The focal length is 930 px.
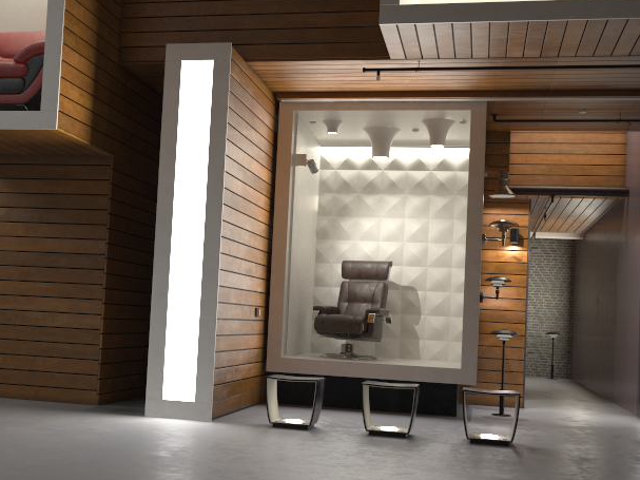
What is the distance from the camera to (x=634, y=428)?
29.1ft

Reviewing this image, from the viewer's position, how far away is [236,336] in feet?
26.7

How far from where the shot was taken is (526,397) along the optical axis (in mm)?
12194

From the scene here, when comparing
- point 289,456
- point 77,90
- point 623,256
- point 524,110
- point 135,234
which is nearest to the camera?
point 289,456

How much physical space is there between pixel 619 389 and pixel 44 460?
834cm

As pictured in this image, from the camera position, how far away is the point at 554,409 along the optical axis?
10473mm

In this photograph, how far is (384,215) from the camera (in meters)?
10.8

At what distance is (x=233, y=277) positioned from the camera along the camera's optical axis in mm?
7959

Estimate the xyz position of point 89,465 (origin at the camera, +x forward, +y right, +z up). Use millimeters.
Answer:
(4984, -1256, -1229)

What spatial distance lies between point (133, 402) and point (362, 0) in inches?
162

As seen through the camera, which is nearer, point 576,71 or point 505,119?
point 576,71

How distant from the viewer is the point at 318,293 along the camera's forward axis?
35.5 feet

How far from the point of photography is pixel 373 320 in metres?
9.65

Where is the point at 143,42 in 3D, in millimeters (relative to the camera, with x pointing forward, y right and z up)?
(8317, -1578, 1767)

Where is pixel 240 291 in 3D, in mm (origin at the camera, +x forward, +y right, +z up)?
(8224, -700, -457)

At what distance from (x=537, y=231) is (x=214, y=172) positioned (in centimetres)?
958

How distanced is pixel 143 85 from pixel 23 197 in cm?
161

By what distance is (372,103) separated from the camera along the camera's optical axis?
30.2 feet

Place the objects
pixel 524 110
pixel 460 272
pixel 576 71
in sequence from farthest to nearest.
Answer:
1. pixel 460 272
2. pixel 524 110
3. pixel 576 71

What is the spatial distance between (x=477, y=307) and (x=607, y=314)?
4.74m

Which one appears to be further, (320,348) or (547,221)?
(547,221)

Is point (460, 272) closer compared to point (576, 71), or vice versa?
point (576, 71)

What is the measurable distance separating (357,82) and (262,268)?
6.46ft
